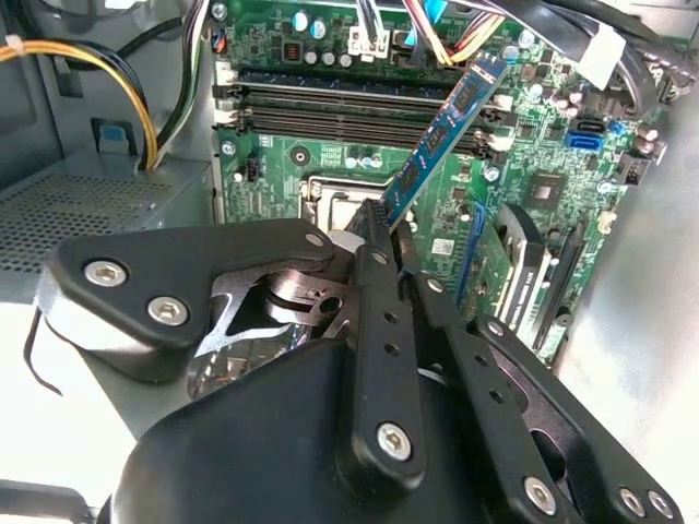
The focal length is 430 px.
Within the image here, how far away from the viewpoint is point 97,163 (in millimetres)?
263

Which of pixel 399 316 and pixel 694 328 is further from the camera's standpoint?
pixel 694 328

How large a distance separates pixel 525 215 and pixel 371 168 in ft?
0.301

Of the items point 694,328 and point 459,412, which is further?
point 694,328

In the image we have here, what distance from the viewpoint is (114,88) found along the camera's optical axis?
25.7cm

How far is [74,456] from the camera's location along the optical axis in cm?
19.4

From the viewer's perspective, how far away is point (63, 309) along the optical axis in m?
0.068

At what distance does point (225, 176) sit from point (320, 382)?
21.9cm

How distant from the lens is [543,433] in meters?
0.098

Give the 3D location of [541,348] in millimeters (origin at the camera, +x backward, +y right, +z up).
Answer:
(-321, 144, -67)

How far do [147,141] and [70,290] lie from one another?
19.5 centimetres

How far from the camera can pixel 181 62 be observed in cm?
24.7

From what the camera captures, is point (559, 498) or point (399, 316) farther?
point (399, 316)

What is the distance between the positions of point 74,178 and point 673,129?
1.062 ft

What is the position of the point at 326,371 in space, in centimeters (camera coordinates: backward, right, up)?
(-8.1, -0.4, -2.1)

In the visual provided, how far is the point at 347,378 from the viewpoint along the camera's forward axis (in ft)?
0.258

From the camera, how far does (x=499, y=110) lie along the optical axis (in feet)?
0.718

